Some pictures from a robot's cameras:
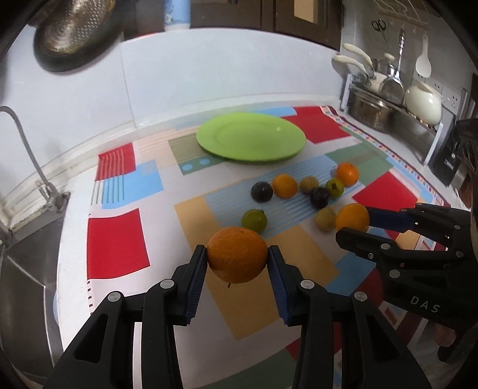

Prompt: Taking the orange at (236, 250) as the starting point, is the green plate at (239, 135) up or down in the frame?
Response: up

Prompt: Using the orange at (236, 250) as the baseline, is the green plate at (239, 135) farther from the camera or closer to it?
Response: farther

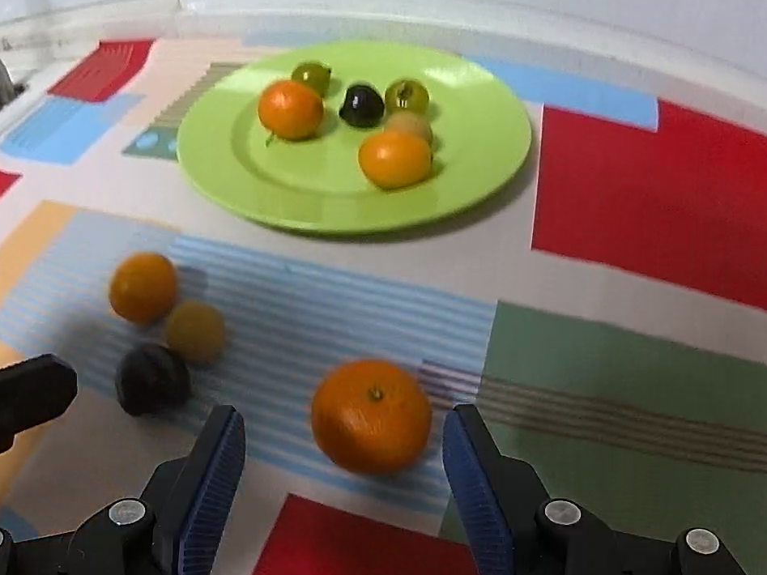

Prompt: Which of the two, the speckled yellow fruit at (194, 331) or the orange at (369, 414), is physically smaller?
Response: speckled yellow fruit

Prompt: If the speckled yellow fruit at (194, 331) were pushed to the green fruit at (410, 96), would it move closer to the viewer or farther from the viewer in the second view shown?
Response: farther

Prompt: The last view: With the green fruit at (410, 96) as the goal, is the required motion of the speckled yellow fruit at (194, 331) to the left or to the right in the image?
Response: right

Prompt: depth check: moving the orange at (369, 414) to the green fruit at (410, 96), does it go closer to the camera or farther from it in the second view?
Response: farther

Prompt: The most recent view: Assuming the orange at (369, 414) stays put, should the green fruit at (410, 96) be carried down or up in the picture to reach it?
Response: down

